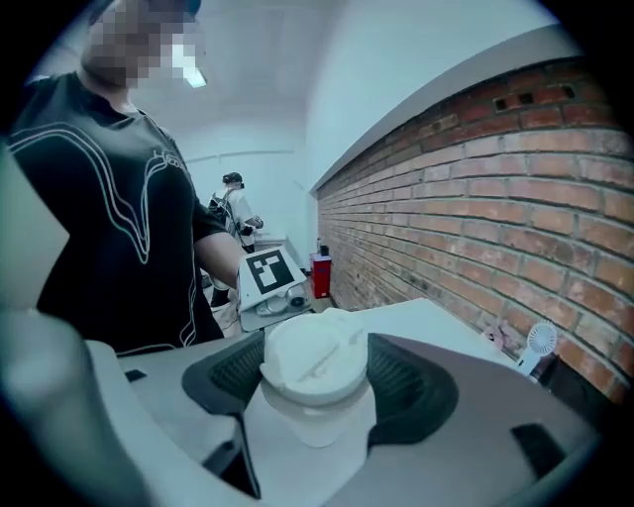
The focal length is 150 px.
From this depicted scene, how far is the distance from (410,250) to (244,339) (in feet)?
2.146

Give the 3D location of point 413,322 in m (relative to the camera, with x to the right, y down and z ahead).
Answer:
(0.278, 0.185, 0.368)

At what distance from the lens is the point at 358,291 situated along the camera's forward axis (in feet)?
3.533

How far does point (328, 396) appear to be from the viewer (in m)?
0.067

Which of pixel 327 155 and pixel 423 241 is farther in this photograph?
pixel 327 155

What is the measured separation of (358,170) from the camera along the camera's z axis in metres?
0.928

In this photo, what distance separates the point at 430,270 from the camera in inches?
18.27

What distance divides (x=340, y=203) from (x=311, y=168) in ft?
2.694

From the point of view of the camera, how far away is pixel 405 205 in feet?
1.847

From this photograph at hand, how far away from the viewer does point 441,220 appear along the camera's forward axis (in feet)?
1.328

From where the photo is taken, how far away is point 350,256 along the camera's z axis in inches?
46.62

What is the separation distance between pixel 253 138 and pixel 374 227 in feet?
7.936

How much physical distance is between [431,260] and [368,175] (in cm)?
63.2

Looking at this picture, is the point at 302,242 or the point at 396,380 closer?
the point at 396,380

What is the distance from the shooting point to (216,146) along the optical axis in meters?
1.777

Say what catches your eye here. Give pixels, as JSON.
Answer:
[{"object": "white lid", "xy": [317, 357]}]

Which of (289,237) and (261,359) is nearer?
(261,359)

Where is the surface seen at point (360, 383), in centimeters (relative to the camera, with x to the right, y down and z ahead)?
(2.6, 7.6, 7.2)
